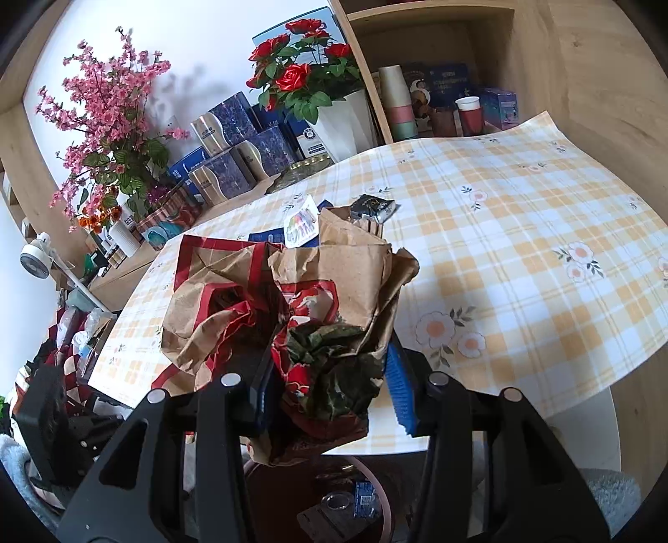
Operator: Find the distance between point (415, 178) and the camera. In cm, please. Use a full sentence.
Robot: Along the camera's viewing axis, point (415, 178) is 43.5 centimeters out.
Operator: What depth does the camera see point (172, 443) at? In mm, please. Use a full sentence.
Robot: From the lens, point (172, 443) is about 53 millimeters away.
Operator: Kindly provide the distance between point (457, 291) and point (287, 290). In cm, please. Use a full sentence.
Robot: A straight line from point (457, 291) to point (287, 290) would be 19.7 centimeters long.
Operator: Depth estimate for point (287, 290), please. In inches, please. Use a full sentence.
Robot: Point (287, 290) sits 4.5 inches from the camera.
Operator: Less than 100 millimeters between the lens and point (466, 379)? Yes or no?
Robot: no
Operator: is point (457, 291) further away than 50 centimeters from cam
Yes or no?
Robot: no
